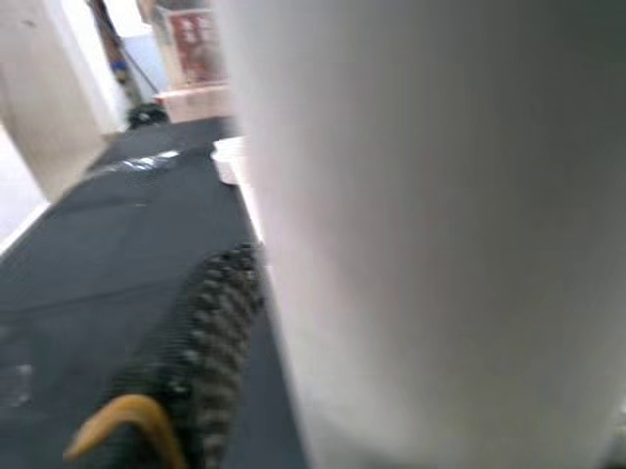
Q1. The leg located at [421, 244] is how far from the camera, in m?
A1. 0.047m

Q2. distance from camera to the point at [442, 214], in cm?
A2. 4.5cm

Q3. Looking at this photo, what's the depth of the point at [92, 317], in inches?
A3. 13.0in

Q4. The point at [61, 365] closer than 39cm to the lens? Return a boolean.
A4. True

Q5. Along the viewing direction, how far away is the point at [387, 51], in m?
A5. 0.039m

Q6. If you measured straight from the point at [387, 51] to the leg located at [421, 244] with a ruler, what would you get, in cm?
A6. 2.2cm

